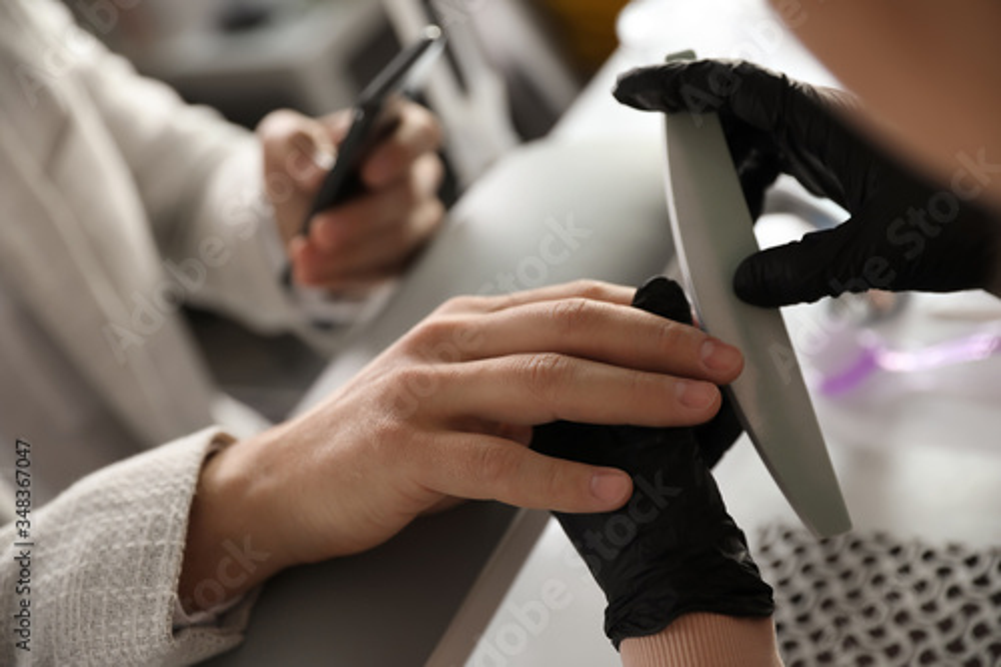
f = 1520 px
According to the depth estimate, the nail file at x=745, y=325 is 51.3 cm from the camera.
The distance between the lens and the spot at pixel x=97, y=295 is 89.3 cm.
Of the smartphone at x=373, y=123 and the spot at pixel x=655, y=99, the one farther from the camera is the smartphone at x=373, y=123.
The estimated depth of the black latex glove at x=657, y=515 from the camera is 49.6 cm.
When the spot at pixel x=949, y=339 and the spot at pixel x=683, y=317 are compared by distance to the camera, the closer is the spot at pixel x=683, y=317.
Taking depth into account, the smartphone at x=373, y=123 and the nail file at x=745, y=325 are 28.9 cm apart.
